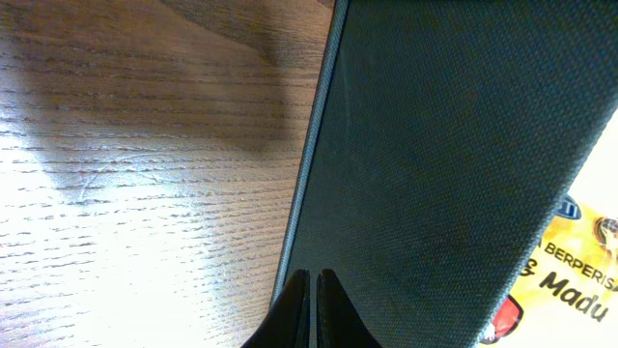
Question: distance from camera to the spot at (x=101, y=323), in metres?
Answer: 0.113 m

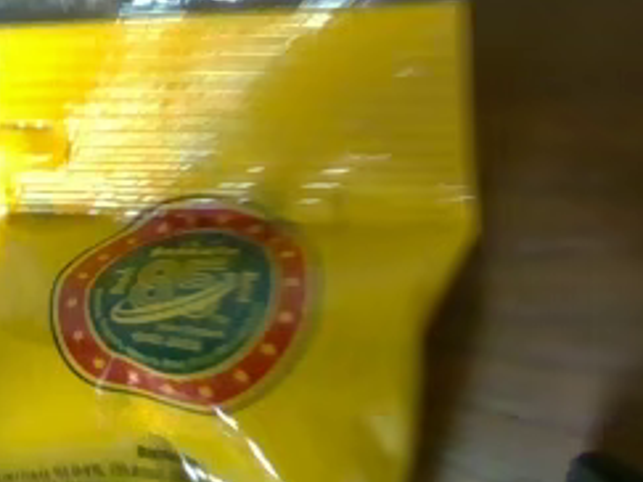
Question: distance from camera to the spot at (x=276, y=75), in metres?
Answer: 0.089 m

